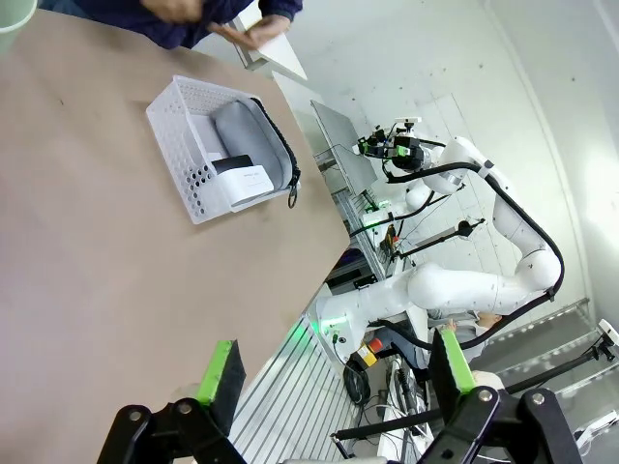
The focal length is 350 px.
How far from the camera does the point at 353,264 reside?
88.04 inches

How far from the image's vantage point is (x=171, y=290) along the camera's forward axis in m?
0.397

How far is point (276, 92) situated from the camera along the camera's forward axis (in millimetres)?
1044

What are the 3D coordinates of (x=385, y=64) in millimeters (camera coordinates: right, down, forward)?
(735, -1680, 3069)

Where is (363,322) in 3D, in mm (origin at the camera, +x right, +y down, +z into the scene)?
(156, 247, 992)

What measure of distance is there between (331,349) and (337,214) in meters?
0.425

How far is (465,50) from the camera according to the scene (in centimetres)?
271.0

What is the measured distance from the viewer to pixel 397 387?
3.674ft

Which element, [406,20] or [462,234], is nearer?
[462,234]

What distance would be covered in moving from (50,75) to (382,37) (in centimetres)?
335.1

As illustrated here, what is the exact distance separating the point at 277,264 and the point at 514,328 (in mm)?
3590

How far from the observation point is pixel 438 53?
2.828 meters

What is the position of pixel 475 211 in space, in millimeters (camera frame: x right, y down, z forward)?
(1579, -251, 3087)

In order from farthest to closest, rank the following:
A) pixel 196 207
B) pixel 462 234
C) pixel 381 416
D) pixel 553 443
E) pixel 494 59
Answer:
pixel 494 59
pixel 462 234
pixel 381 416
pixel 196 207
pixel 553 443

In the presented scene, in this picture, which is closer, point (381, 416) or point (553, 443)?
point (553, 443)

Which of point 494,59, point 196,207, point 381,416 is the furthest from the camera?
point 494,59

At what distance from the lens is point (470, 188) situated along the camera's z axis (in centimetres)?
304.2

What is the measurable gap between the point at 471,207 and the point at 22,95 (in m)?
3.379

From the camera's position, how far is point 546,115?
2.513 metres

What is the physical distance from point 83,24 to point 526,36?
304.1 centimetres

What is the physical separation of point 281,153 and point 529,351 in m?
3.420

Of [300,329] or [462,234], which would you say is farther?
[462,234]

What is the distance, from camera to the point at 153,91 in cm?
49.2
